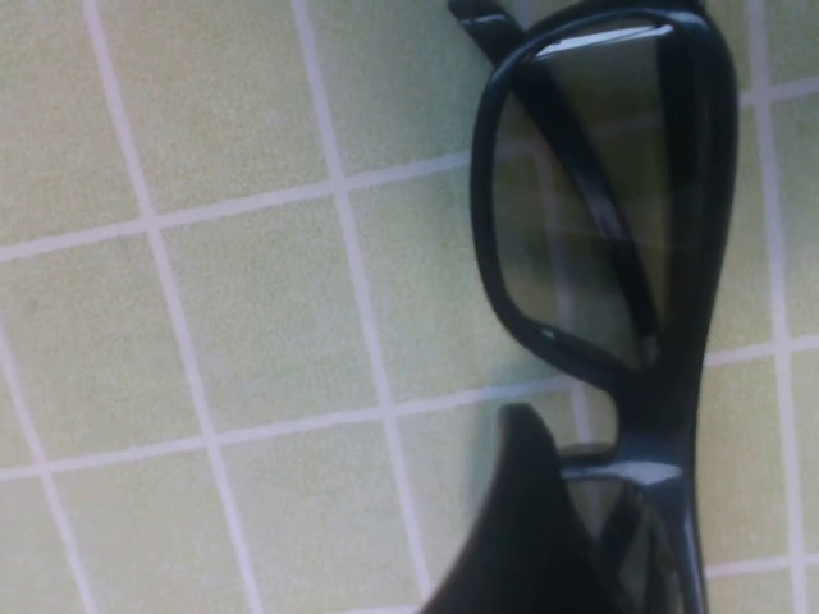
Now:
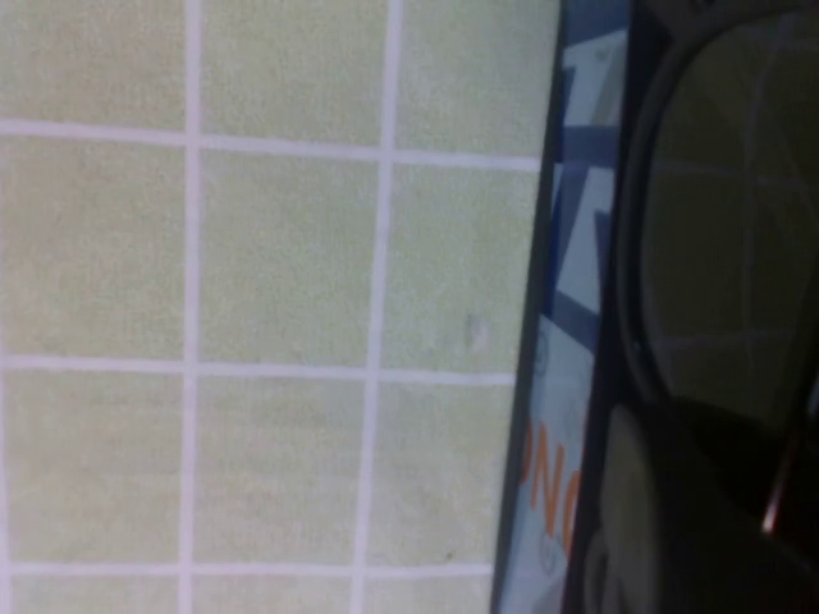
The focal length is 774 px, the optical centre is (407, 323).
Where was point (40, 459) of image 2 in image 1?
out of view
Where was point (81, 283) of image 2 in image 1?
out of view
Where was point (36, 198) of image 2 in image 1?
out of view
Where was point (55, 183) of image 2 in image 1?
out of view
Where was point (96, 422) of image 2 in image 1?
out of view
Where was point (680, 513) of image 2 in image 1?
on the gripper
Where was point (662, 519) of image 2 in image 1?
on the gripper
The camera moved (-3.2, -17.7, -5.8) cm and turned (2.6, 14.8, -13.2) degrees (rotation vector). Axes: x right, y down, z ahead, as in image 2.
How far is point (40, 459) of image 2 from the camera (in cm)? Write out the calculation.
Same point in image 1: out of view, so can't triangulate
Estimated depth ≈ 16.9 cm
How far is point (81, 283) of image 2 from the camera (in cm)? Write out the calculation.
Same point in image 1: out of view, so can't triangulate
Estimated depth ≈ 16.2 cm
